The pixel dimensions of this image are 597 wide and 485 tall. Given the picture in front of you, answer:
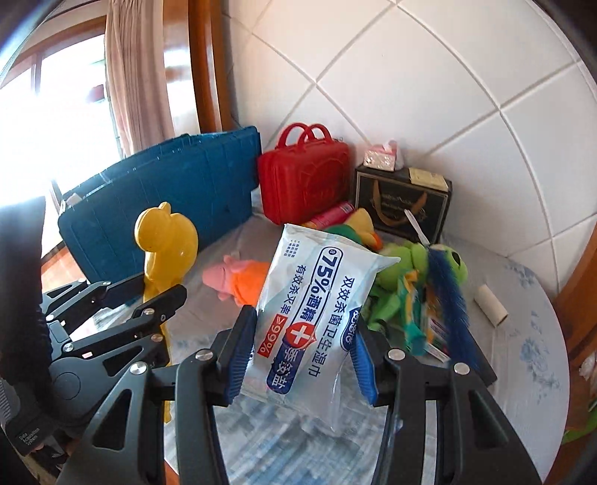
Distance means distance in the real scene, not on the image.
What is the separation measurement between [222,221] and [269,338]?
19.87 inches

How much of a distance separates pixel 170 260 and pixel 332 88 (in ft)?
2.49

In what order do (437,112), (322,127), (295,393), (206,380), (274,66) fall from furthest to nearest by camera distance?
(274,66) → (322,127) → (437,112) → (295,393) → (206,380)

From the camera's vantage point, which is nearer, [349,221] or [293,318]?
[293,318]

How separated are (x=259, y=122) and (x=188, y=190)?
65.0 centimetres

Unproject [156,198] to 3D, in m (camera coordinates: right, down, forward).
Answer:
(-0.284, -0.109, 0.389)

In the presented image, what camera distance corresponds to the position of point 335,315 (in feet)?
0.36

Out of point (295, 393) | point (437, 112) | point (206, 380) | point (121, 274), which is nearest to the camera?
point (206, 380)

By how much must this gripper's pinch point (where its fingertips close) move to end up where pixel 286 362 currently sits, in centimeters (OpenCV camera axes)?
(-0.7, 2.0, -2.0)

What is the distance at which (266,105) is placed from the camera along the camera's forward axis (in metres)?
0.83

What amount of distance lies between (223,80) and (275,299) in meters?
1.07

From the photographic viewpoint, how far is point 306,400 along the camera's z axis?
105 millimetres

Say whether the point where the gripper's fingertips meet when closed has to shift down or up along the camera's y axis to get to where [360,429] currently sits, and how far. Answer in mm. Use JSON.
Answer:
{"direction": "down", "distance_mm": 207}

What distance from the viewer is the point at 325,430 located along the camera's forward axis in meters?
0.24

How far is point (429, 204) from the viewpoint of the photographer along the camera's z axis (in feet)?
1.62

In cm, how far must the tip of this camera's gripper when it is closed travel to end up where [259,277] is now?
25.5

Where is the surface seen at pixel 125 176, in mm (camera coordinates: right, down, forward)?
(-320, -142, 320)

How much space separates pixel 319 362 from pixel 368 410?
0.797 feet

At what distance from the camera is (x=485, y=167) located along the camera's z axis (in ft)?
1.45

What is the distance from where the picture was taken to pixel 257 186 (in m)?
0.61

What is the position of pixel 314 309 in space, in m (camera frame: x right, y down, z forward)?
(0.008, 0.029, 0.113)

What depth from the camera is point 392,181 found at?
1.741ft

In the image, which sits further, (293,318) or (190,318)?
(190,318)

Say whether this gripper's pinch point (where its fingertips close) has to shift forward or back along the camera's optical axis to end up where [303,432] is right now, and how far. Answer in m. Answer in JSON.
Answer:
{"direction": "forward", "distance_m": 0.114}

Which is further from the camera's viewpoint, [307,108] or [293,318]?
[307,108]

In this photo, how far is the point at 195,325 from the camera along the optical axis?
1.312 feet

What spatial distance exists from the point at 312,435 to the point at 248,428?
9.0 centimetres
